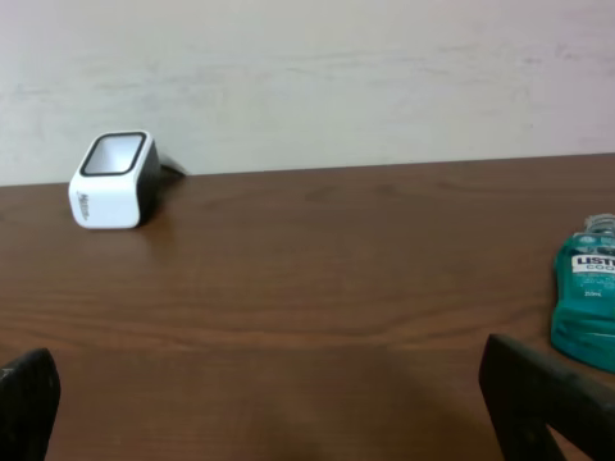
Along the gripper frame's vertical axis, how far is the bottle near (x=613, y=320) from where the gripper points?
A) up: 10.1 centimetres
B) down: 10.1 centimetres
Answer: B)
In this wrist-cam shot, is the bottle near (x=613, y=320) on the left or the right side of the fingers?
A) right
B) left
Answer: A)
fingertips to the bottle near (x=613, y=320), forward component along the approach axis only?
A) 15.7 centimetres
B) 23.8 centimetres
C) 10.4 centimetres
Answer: A)
